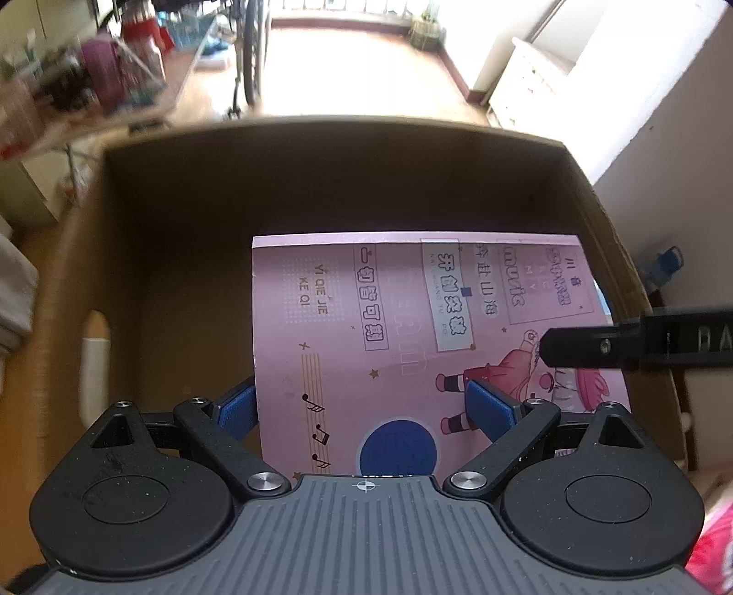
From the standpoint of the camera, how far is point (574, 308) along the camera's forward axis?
160 mm

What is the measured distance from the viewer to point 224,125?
0.164 metres

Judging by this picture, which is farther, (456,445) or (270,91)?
(270,91)

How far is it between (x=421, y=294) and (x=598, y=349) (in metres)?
0.083

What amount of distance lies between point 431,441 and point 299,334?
69mm

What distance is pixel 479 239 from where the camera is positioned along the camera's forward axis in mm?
154

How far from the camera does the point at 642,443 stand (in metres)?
0.063

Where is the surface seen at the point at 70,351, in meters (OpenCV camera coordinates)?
(-0.143, 0.022, 0.120)

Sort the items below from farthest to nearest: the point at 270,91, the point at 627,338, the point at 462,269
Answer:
the point at 270,91 → the point at 462,269 → the point at 627,338

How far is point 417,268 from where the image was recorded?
145 millimetres

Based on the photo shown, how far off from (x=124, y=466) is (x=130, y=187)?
0.189 metres

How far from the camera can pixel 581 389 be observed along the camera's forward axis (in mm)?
150

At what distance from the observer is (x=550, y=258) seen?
162 millimetres

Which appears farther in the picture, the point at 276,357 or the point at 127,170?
the point at 127,170

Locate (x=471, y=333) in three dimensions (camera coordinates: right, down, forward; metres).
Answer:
(0.046, 0.012, 0.145)

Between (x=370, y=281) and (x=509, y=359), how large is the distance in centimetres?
7.3

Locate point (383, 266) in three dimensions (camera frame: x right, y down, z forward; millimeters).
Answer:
(7, -16, 142)

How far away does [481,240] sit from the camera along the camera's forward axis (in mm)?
154

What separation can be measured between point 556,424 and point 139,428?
0.117 metres

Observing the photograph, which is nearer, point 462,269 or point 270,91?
point 462,269

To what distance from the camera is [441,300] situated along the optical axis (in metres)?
0.145

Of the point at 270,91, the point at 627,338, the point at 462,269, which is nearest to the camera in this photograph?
the point at 627,338

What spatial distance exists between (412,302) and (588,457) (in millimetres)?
94
